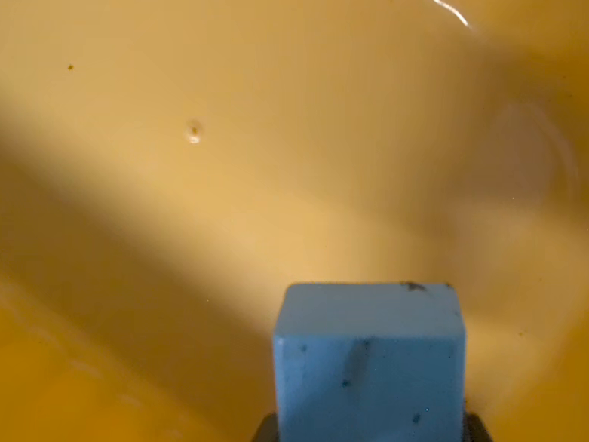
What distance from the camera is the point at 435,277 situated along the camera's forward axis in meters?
0.14

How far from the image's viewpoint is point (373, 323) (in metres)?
0.08

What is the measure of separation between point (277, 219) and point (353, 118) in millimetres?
33

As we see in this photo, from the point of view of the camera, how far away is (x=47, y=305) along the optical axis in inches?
6.24

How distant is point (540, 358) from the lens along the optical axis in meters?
0.14

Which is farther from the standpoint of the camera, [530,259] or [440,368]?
[530,259]

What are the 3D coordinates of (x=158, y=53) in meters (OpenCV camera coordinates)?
(-0.035, -0.042, 0.138)

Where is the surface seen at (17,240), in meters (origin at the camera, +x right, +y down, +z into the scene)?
(-0.076, 0.004, 0.156)

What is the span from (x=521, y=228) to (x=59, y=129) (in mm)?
128

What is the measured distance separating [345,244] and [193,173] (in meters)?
0.04

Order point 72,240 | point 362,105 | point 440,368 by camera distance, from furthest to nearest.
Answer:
1. point 72,240
2. point 362,105
3. point 440,368

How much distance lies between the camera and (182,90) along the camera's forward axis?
0.14m

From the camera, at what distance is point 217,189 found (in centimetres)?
14.3

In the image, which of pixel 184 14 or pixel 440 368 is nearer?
pixel 440 368

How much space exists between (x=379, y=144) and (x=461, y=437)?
0.07 metres

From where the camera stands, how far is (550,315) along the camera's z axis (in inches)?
5.32

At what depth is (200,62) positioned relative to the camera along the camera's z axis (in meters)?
0.14

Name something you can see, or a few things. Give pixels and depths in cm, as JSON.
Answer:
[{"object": "light sky-blue matte brick", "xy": [367, 355], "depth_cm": 7.6}]
